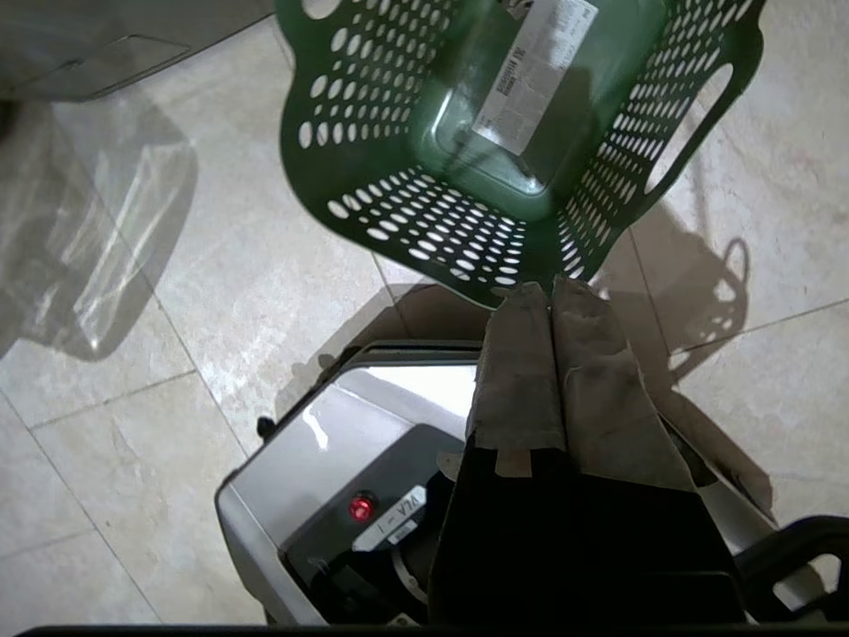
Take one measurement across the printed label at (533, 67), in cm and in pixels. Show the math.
Real size ~ 7.4 cm
Opposite edges: (507, 54), (560, 82)
Size in pixels = sqrt((560 - 507)**2 + (82 - 54)**2) = 60 px
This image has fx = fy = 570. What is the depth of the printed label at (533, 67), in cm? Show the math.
Distance = focal length * real size / size in pixels = 570 * 7.4 / 60 = 70.3 cm
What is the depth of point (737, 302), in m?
0.789
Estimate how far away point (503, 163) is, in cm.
74.9
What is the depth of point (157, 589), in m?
1.030
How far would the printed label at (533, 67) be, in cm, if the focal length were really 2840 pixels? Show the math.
Distance = focal length * real size / size in pixels = 2840 * 7.4 / 60 = 350.3 cm
